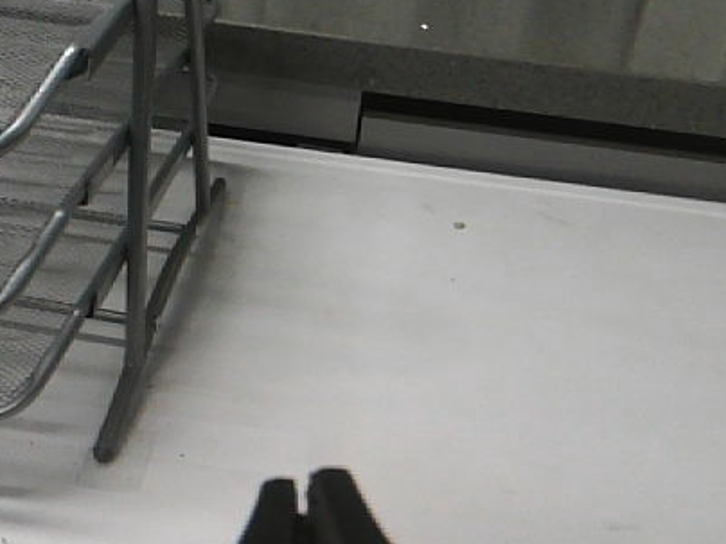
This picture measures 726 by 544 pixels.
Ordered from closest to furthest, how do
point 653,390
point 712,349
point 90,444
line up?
point 90,444 → point 653,390 → point 712,349

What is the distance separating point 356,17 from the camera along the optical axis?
0.690 m

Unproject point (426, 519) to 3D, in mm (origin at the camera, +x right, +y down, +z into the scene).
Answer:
(29, 114, 406)

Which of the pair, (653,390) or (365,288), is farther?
(365,288)

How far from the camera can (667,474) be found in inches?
17.74

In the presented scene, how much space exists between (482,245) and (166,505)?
308 millimetres

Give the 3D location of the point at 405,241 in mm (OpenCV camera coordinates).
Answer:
(29, -21, 607)

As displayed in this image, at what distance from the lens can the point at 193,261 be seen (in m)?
0.558

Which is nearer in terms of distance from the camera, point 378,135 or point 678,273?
point 678,273

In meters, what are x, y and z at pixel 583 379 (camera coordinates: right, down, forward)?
(0.123, 0.061, 0.506)

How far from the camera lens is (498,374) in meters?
0.501

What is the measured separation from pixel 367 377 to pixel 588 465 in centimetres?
12.1

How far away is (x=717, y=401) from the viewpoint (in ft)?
1.659

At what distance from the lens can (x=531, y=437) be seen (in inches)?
18.14

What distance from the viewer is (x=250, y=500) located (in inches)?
15.79

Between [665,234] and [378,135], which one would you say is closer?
[665,234]

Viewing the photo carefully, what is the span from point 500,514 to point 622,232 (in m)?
0.302

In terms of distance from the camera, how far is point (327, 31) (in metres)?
0.656

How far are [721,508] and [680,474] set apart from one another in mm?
24

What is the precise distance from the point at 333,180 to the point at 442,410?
0.251m

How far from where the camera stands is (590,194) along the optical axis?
2.279 ft

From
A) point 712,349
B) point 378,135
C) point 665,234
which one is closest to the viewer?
point 712,349

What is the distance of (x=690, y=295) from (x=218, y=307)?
1.005ft
